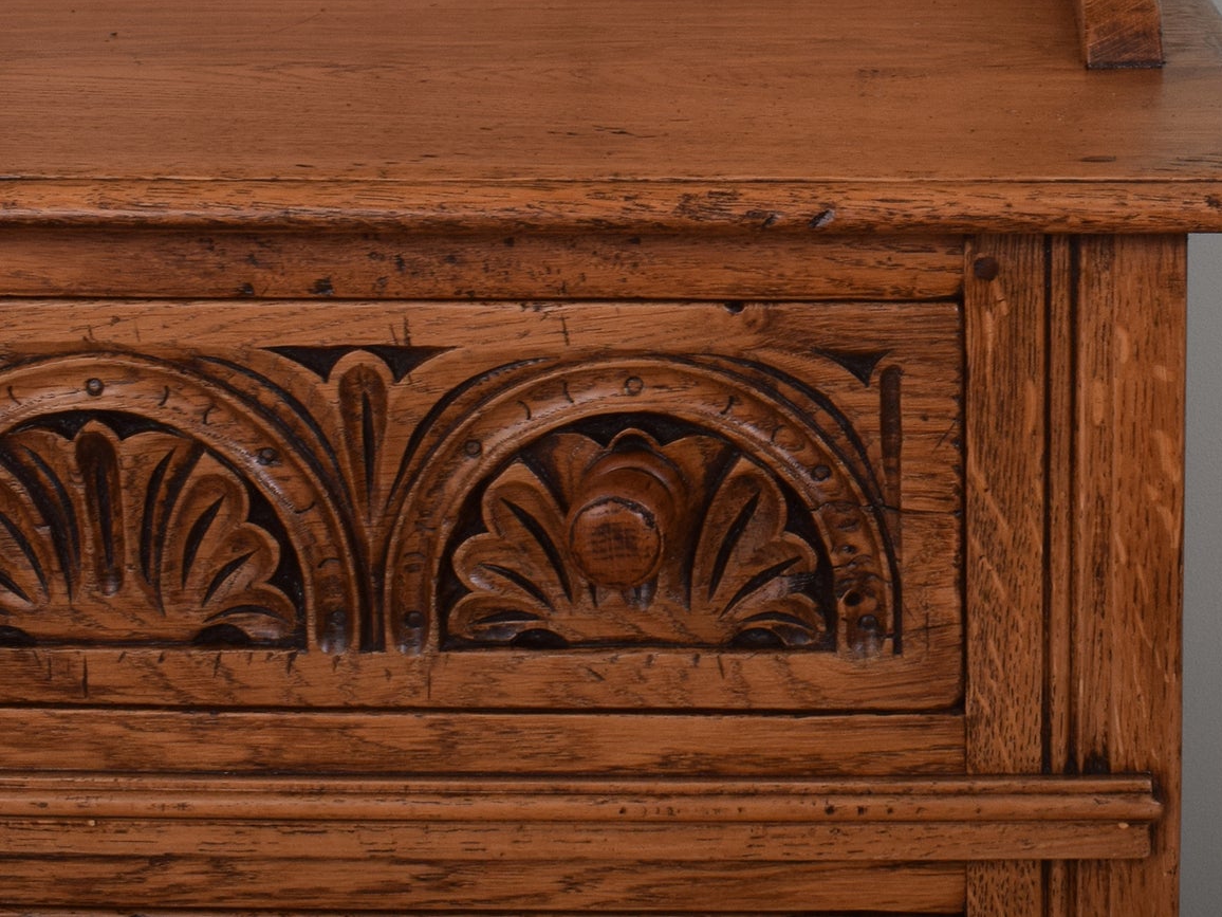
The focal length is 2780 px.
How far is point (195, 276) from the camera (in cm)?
100.8
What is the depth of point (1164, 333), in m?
1.008
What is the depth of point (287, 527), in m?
1.028
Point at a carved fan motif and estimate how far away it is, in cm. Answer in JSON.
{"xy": [635, 550], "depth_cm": 100.1}
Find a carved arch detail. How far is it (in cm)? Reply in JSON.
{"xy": [642, 517], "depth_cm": 99.8}
